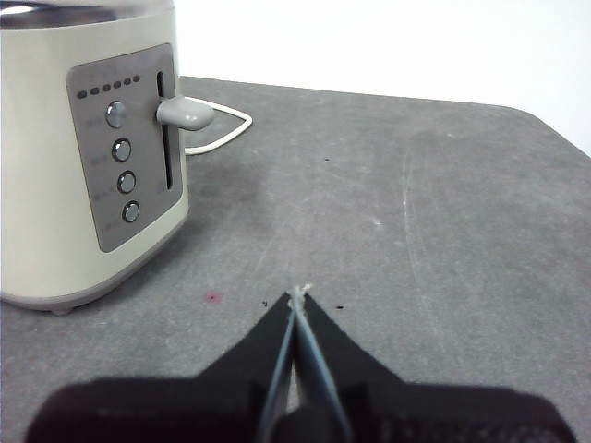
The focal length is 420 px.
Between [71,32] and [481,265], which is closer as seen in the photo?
[71,32]

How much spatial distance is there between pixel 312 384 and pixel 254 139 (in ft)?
1.504

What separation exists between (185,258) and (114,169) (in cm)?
10.7

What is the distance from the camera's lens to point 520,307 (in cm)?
31.3

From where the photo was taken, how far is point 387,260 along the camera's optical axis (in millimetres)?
346

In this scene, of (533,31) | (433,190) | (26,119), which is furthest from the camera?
(533,31)

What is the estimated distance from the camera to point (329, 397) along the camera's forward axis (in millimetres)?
80

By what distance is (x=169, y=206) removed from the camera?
300 millimetres

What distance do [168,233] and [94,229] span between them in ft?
0.238

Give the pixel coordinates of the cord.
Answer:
[224, 139]

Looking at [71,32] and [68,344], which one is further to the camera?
[68,344]

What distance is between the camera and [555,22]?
0.656m

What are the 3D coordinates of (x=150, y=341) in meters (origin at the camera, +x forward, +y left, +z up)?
(0.256, 0.094, -0.075)

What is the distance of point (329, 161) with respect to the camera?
0.496 metres

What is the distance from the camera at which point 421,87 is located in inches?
28.90

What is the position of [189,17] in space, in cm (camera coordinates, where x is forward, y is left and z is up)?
(67.9, 18.3, 33.0)

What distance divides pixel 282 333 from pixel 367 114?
0.592 meters

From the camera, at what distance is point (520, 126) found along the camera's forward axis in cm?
67.0
